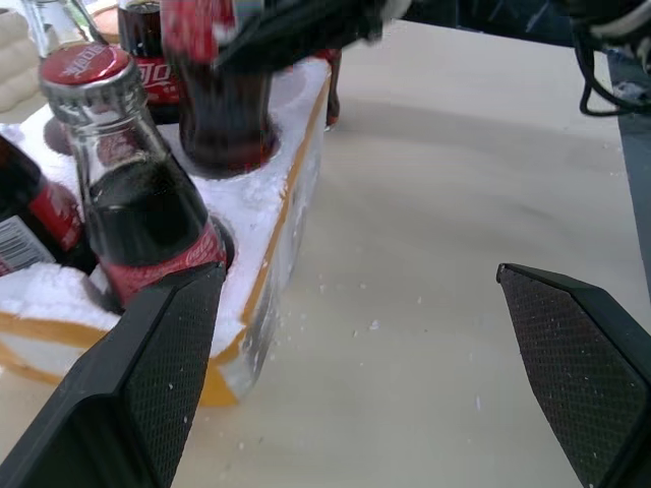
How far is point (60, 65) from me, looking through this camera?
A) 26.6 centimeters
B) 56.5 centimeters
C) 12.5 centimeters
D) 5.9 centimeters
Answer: C
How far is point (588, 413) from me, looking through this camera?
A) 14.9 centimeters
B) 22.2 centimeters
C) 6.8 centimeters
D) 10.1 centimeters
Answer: C
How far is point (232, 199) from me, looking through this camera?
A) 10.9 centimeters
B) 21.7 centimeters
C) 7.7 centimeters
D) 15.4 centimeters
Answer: B
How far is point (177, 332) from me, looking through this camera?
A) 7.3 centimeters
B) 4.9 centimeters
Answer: A
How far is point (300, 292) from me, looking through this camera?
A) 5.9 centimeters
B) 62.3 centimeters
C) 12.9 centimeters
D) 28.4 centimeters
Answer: D
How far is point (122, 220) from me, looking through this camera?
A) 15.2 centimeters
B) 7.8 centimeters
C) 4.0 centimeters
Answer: A
